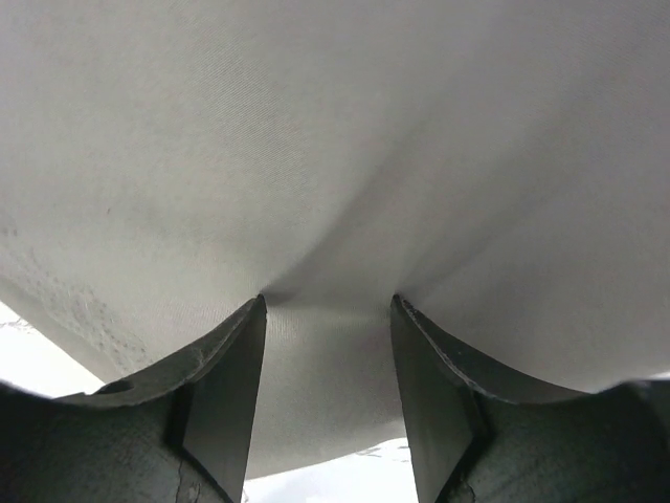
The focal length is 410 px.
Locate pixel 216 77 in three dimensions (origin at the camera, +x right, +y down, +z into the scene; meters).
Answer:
(-0.035, -0.053, 0.123)

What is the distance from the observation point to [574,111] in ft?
0.365

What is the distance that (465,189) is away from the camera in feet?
0.425

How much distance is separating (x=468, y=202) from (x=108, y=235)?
0.134 meters

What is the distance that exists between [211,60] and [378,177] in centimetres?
6.1

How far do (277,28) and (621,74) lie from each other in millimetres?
91

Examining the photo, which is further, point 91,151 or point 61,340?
point 61,340

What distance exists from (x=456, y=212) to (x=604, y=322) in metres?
0.072

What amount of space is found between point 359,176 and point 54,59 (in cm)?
10.2

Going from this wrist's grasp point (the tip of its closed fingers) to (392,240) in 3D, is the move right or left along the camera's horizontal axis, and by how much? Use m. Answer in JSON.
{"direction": "right", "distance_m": 0.022}

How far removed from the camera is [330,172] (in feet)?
0.437

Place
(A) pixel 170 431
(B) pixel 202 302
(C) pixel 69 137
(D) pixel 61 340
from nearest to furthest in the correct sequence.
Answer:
(A) pixel 170 431 < (C) pixel 69 137 < (B) pixel 202 302 < (D) pixel 61 340

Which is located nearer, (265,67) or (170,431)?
(170,431)

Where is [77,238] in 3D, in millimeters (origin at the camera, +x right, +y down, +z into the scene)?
(-101, -6, 161)

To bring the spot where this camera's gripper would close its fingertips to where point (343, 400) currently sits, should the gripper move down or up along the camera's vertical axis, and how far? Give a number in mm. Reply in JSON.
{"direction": "down", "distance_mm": 49}

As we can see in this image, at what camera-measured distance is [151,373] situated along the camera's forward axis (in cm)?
8.3

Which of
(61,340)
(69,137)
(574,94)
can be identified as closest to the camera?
(574,94)

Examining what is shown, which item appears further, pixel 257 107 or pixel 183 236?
pixel 183 236

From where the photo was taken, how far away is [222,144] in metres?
0.134

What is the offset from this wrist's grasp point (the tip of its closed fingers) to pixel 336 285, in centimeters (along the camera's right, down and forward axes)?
(0.3, -0.8, 0.7)

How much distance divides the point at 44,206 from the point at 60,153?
2.5cm

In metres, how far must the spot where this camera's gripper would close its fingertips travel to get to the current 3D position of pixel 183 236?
0.061

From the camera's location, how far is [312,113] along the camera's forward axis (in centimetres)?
12.5

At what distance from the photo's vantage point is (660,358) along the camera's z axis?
151 mm

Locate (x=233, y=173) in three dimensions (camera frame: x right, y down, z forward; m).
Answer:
(-0.034, -0.027, 0.139)

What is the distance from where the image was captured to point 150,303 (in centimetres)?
17.2

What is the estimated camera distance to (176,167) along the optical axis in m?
0.140
